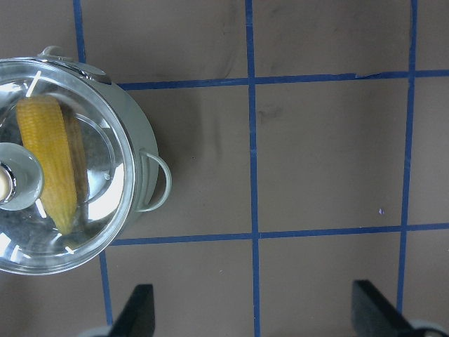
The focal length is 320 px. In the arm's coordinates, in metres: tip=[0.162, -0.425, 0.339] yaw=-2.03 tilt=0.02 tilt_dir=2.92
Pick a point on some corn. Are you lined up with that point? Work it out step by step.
Corn: at (39, 115)
Going straight down, the gripper lands at: (233, 180)
Offset right in the picture ~ -0.231 m
Offset up in the picture ~ 0.099 m
Picture right, in the arm's axes = (cos(yaw), sin(yaw)) = (cos(-2.03), sin(-2.03)) = (-0.443, -0.896)
Picture up, in the arm's axes = (-sin(yaw), cos(yaw)) = (0.896, -0.443)
Move = offset right * picture right + offset up * picture up = -0.231 * (-0.443, -0.896) + 0.099 * (0.896, -0.443) = (0.191, 0.163) m
Goal = tip + move = (0.162, -0.425) + (0.191, 0.163) = (0.353, -0.262) m
Length of the move = sqrt(0.191**2 + 0.163**2) = 0.251 m
Lined up (within 0.02 m)? 0.251 >= 0.02, so no
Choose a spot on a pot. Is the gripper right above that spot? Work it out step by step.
Pot: at (80, 161)
Going straight down, the gripper lands at: (233, 180)
Offset right in the picture ~ -0.200 m
Offset up in the picture ~ 0.041 m
Picture right, in the arm's axes = (cos(yaw), sin(yaw)) = (cos(-2.03), sin(-2.03)) = (-0.443, -0.896)
Picture up, in the arm's axes = (-sin(yaw), cos(yaw)) = (0.896, -0.443)
Move = offset right * picture right + offset up * picture up = -0.200 * (-0.443, -0.896) + 0.041 * (0.896, -0.443) = (0.125, 0.161) m
Goal = tip + move = (0.162, -0.425) + (0.125, 0.161) = (0.287, -0.264) m
Length of the move = sqrt(0.125**2 + 0.161**2) = 0.204 m
Lined up (within 0.02 m)? 0.204 >= 0.02, so no
